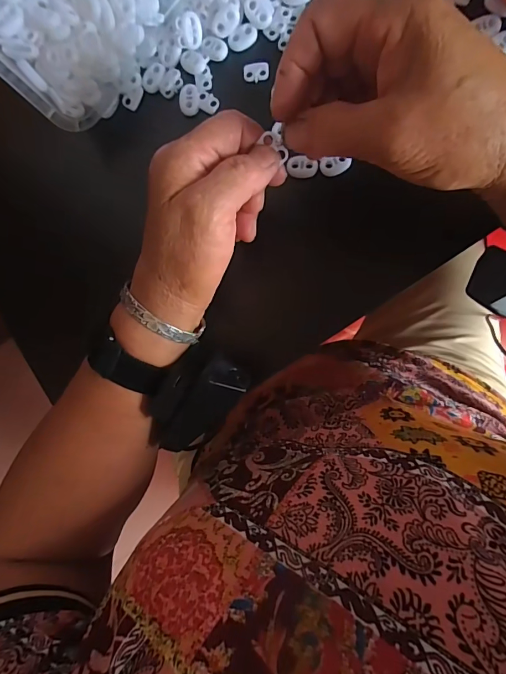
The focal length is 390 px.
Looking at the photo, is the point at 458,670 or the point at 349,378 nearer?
the point at 458,670

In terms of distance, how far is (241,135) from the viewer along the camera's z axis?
0.678 ft

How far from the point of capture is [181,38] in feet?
0.946

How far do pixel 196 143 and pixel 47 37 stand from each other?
0.165m

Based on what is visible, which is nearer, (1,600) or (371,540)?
(371,540)

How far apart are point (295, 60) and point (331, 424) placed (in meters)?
0.218

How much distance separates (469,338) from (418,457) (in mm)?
308

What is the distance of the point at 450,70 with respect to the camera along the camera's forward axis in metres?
0.153

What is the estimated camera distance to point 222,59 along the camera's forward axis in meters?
0.293

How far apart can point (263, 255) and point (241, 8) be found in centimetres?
18.9

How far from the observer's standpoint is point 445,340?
18.21 inches

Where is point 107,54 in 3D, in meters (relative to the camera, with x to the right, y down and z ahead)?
(-0.101, -0.196, 0.272)

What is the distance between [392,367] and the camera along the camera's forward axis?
36.9 cm

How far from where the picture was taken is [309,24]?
0.557ft

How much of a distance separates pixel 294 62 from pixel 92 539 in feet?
0.991

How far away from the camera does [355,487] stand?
206 mm

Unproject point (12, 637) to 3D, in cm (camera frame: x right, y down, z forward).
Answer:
(-12.6, 15.7, 20.5)

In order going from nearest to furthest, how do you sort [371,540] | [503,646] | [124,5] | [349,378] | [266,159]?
1. [503,646]
2. [371,540]
3. [266,159]
4. [124,5]
5. [349,378]

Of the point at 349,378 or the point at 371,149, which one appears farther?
the point at 349,378

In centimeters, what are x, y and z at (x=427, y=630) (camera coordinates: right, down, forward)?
(6.9, 11.6, 15.5)

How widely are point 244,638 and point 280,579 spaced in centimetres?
2.7

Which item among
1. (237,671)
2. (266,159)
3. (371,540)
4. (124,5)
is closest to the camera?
(237,671)

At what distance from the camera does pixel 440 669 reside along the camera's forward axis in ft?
0.479
